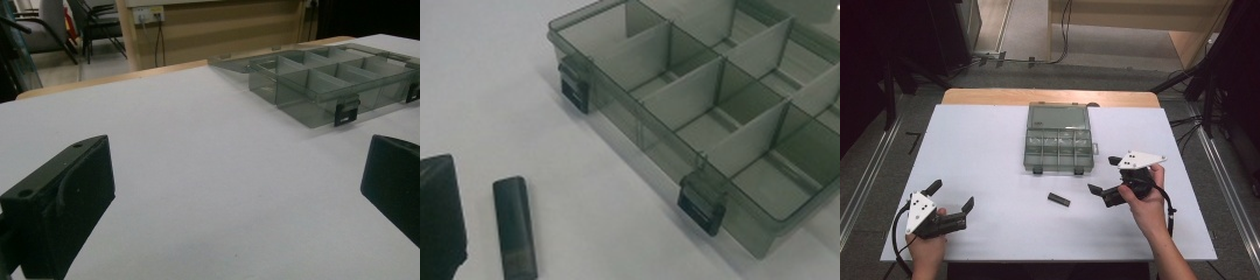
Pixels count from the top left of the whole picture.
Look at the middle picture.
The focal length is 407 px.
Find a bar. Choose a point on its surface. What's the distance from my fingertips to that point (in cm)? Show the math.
Where the fingertips would meet: at (665, 198), depth ≈ 11.2 cm
Bar: at (516, 228), depth ≈ 21.1 cm
Ahead = object depth - fingertip depth = 21.1 - 11.2 = 9.9 cm
Right of the fingertips ≈ -7.0 cm
Down from the fingertips ≈ 2.1 cm
Straight-line distance = sqrt(ahead^2 + right^2 + down^2) = sqrt(9.9^2 + (-7.0)^2 + 2.1^2) = 12.3 cm
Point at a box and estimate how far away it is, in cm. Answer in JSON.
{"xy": [734, 92], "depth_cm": 25.0}
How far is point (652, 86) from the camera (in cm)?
28.7
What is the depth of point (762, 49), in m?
0.26
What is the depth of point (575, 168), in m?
0.24
